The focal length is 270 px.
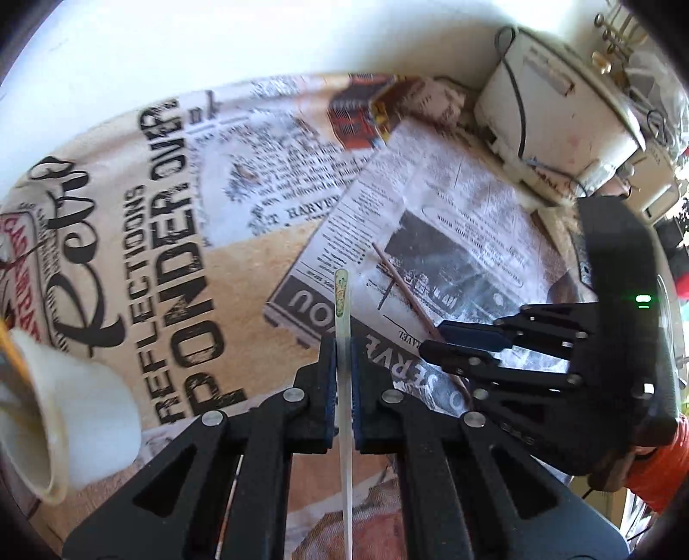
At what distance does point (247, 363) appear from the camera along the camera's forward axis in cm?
15.6

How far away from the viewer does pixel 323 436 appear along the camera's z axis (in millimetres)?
67

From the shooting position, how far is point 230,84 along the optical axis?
18.3 centimetres

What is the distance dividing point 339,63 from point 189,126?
0.589ft

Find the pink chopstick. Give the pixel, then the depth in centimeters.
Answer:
(406, 293), 19.5 centimeters

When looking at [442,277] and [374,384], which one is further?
[442,277]

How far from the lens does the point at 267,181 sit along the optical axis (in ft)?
0.690

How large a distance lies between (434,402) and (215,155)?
28.5 cm

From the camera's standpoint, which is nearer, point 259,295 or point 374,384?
point 374,384

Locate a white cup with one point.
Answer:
[73, 414]

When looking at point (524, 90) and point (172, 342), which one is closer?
point (172, 342)

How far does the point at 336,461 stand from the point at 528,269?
267mm

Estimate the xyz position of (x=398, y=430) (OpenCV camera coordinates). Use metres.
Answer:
(0.016, 0.046, 0.068)

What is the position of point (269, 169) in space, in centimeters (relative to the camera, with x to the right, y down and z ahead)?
(-6.8, -9.8, 21.8)

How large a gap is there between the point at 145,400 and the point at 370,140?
0.317 meters

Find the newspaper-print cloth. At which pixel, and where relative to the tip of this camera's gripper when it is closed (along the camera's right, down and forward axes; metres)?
(181,241), offset (-0.126, -0.062, 0.045)

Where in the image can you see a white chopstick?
(341, 297)

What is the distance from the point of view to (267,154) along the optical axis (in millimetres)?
225

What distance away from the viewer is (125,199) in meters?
0.176

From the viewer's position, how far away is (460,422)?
6.5 cm

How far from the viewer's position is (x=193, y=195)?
0.193 metres
